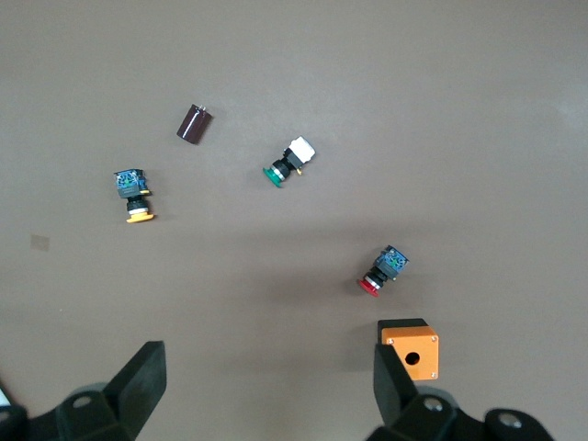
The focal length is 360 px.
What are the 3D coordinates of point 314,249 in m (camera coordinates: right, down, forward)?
(0.029, 0.044, 0.566)

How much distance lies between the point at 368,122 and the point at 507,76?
0.21 meters

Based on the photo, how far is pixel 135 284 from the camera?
1.898 feet

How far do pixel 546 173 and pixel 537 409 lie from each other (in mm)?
401

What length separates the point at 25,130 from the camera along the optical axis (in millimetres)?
543

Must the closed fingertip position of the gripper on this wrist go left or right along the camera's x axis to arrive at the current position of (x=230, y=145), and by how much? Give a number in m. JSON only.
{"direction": "left", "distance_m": 0.090}

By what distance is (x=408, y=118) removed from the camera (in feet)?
1.75

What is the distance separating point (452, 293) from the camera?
1.884ft

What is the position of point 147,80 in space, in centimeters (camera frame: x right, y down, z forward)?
(-22.3, -21.3, 53.0)

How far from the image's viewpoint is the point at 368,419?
0.61m

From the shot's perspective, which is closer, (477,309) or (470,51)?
(470,51)

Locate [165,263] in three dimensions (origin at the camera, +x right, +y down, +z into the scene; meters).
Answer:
(-0.211, 0.067, 0.573)

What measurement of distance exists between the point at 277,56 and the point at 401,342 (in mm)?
463

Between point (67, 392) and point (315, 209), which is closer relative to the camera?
point (315, 209)

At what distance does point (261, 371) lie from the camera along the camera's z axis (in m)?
0.60

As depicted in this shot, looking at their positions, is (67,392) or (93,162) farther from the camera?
(67,392)

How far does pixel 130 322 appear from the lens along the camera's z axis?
589mm

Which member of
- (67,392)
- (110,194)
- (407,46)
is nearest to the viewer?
(407,46)

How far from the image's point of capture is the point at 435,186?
1.800 feet

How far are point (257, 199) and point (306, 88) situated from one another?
183mm

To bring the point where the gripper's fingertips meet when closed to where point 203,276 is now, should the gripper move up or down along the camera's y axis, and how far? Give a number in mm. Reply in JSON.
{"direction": "down", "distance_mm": 28}

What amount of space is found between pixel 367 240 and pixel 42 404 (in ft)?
2.06

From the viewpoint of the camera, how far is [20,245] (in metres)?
0.57

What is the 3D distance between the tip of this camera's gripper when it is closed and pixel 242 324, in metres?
0.44

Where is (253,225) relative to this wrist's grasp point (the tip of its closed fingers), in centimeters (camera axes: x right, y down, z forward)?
(-5.7, -5.4, 39.8)

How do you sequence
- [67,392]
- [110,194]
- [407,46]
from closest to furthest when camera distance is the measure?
[407,46] < [110,194] < [67,392]

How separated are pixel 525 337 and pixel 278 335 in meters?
0.41
